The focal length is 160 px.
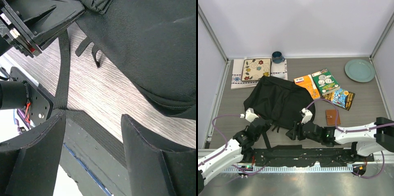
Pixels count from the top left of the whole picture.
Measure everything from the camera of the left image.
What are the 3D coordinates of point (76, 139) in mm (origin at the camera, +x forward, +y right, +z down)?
(272, -37, 71)

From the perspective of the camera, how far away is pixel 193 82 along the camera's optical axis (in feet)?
0.461

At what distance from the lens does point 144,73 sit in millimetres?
166

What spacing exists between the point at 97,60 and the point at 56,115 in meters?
0.132

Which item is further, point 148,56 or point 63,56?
point 63,56

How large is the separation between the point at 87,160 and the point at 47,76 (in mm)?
183

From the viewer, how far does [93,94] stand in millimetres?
247

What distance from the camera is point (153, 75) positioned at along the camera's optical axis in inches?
6.31

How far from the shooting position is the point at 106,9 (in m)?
0.192

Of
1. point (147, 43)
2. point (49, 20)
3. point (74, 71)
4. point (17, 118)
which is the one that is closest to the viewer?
point (147, 43)

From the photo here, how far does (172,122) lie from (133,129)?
0.301 ft

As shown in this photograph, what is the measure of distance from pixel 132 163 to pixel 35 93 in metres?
0.289

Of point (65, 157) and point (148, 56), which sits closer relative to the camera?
point (148, 56)

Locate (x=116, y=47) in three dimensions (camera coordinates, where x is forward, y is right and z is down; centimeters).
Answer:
(18.5, 2.1, -5.8)

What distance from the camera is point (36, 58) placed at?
13.82 inches

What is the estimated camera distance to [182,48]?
0.478 feet

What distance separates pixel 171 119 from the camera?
176 millimetres
